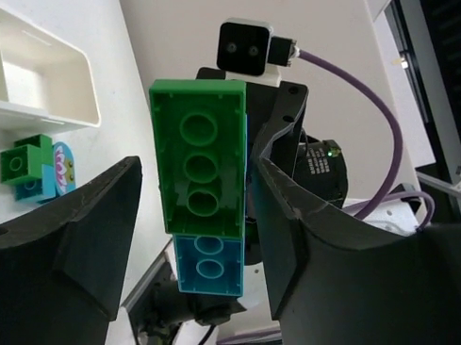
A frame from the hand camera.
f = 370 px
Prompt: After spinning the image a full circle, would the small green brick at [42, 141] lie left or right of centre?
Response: Left

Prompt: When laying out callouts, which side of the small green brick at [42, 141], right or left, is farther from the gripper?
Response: Left

